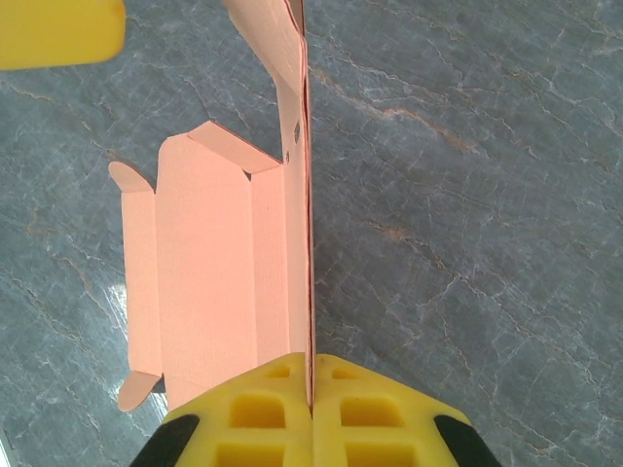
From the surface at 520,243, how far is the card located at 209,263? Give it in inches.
9.8 inches
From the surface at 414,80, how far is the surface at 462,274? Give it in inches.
7.2 inches
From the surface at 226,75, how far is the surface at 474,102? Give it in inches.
9.2 inches
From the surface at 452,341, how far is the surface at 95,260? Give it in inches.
12.3 inches
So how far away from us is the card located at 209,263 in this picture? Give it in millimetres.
260 millimetres
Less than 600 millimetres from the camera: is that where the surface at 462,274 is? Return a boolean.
true
